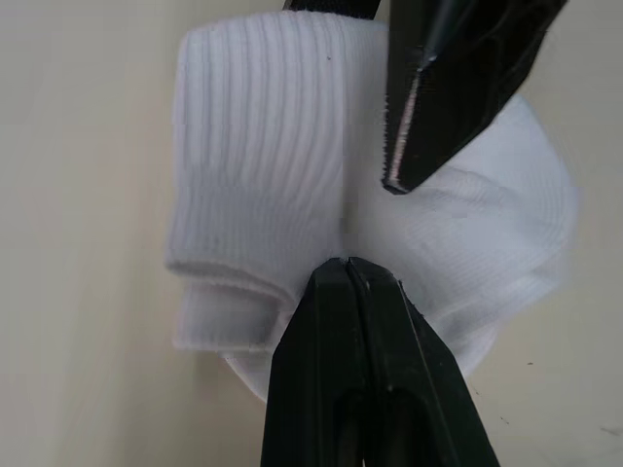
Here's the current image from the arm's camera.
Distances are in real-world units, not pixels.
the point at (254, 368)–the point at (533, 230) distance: 7.7 centimetres
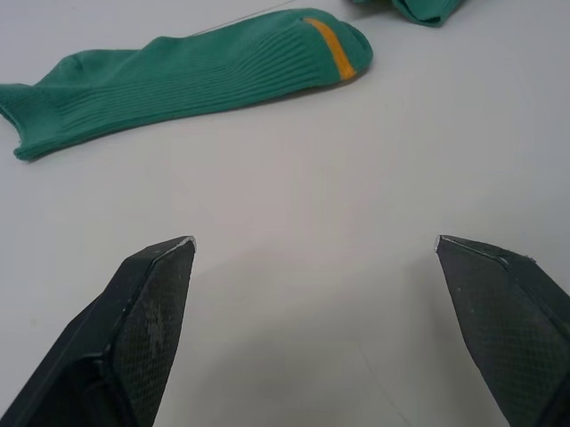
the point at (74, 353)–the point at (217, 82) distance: 17.5 centimetres
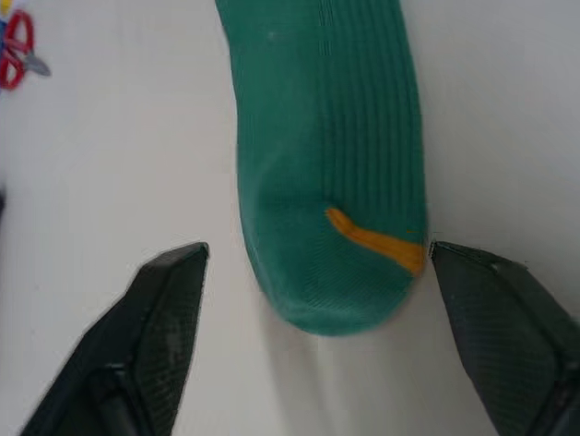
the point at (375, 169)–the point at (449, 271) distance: 3.8 centimetres
